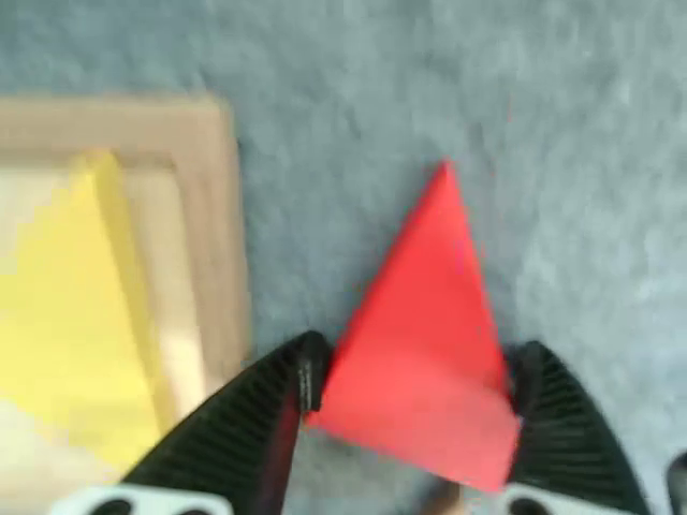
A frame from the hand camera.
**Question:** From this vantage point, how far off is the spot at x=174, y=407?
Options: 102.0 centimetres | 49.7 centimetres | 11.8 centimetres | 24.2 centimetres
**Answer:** 11.8 centimetres

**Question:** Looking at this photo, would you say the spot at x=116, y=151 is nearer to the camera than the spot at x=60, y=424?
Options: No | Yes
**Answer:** Yes

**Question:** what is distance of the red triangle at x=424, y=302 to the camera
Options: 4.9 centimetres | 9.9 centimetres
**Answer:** 9.9 centimetres

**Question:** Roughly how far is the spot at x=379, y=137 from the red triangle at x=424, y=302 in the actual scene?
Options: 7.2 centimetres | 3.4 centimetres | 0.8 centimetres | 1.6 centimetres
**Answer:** 3.4 centimetres

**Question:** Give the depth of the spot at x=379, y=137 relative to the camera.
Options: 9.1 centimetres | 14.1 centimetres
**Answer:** 9.1 centimetres

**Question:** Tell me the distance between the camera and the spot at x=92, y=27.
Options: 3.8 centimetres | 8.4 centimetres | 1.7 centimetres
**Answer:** 8.4 centimetres

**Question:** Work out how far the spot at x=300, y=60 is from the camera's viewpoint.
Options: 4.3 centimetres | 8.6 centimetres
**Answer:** 8.6 centimetres

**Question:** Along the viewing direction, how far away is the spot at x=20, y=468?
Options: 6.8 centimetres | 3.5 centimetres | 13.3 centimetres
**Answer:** 13.3 centimetres

